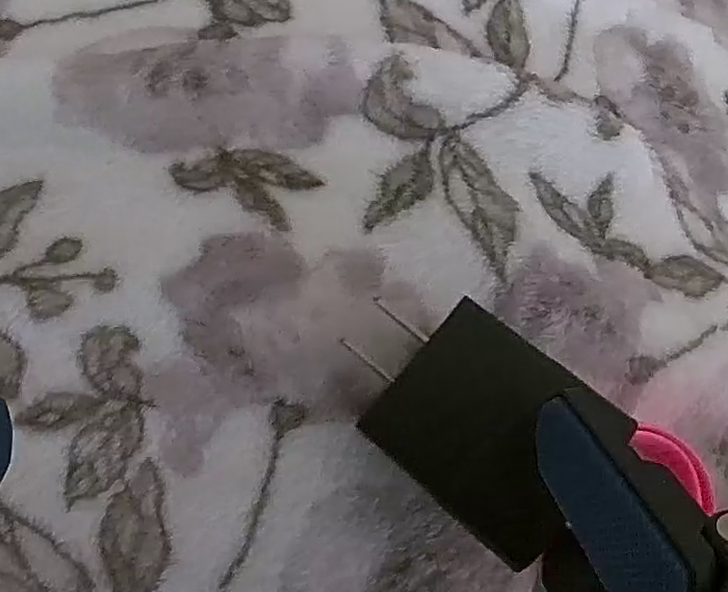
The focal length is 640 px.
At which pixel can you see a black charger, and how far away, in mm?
[469, 422], 133 mm

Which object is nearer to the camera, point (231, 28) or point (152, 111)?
point (152, 111)

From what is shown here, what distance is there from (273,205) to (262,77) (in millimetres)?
33

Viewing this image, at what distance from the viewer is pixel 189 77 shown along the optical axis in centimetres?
14.4

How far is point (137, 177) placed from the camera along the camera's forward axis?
0.149 metres

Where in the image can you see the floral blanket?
(171, 19)

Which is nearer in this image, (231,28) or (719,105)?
(231,28)

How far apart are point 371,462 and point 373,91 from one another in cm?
9.6

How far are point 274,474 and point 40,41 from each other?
0.130 metres

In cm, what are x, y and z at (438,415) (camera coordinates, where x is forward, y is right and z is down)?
(13.3, 1.6, 2.5)

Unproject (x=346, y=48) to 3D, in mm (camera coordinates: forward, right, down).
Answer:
(159, -3, -65)

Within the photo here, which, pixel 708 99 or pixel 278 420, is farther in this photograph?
pixel 708 99

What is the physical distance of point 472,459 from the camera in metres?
0.131

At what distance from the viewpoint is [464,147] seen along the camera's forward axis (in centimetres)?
17.5

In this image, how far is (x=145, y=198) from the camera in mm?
149

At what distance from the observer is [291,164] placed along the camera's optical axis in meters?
0.162

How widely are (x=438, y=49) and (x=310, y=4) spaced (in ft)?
0.133

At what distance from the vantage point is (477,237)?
170 mm

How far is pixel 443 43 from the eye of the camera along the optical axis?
184mm
